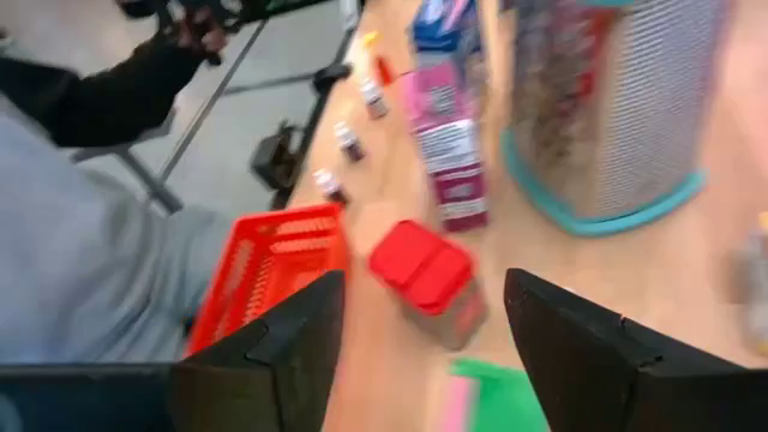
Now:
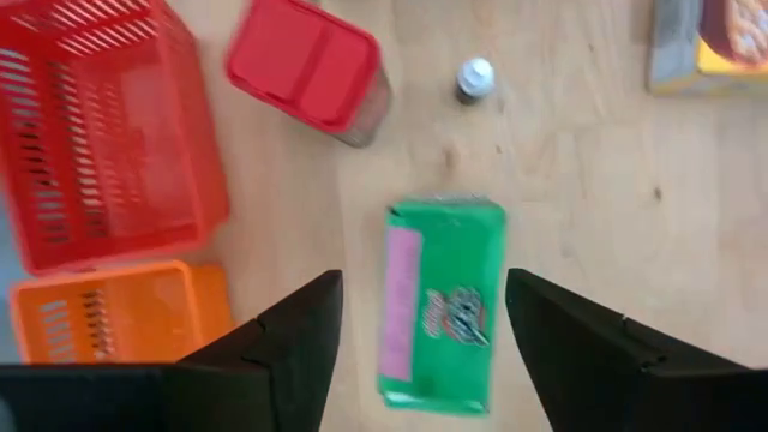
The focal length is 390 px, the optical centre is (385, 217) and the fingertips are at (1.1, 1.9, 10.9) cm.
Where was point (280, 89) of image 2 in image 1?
[398, 279]
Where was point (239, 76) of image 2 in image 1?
[375, 269]
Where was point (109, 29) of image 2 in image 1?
[304, 241]
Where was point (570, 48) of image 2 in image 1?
[658, 299]
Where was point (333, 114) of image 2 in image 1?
[432, 300]
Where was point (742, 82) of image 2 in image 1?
out of view
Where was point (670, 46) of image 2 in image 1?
[762, 302]
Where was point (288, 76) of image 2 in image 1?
[406, 271]
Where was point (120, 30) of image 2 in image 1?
[310, 242]
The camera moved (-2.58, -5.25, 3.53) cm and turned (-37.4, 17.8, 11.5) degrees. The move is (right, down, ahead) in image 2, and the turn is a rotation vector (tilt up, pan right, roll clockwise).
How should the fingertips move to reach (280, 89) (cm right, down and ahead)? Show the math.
Match in image 1: (398, 279)
Lens distortion: small
With the camera's turn undone = (398, 279) rotated by (37.4, -17.8, -11.5) degrees = (248, 13)
Shift in y = 13 - 89 = -76 px
Pixels from centre = 13 - 217 = -204 px
Depth = (focal length * move down - pixels from centre * move ahead) / shift = (390 * (-5.25) - (-204) * 3.53) / (-76) = (-2047.5 - (-720.12)) / (-76) = -1327.38 / (-76) = 17.5 cm
Right of the camera = (x - centre x) * depth / focal length = (280 - 385) * 17.5 / 390 = -4.7 cm
Down from the camera = (y - centre y) * depth / focal length = (89 - 217) * 17.5 / 390 = -5.7 cm
From the fingertips = (right, down, depth) - fingertips = (-4.7, -5.7, 17.5) - (1.1, 1.9, 10.9) = (-5.8, -7.6, 6.6) cm
Between the fingers? no
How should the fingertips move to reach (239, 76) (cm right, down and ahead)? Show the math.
Match in image 1: (375, 269)
Lens distortion: small
With the camera's turn undone = (375, 269) rotated by (37.4, -17.8, -11.5) degrees = (217, 4)
Shift in y = 4 - 76 = -72 px
Pixels from centre = 4 - 217 = -213 px
Depth = (focal length * move down - pixels from centre * move ahead) / shift = (390 * (-5.25) - (-213) * 3.53) / (-72) = (-2047.5 - (-751.89)) / (-72) = -1295.61 / (-72) = 18.0 cm
Right of the camera = (x - centre x) * depth / focal length = (239 - 385) * 18.0 / 390 = -6.7 cm
Down from the camera = (y - centre y) * depth / focal length = (76 - 217) * 18.0 / 390 = -6.5 cm
From the fingertips = (right, down, depth) - fingertips = (-6.7, -6.5, 18.0) - (1.1, 1.9, 10.9) = (-7.8, -8.4, 7.1) cm
Between the fingers? no
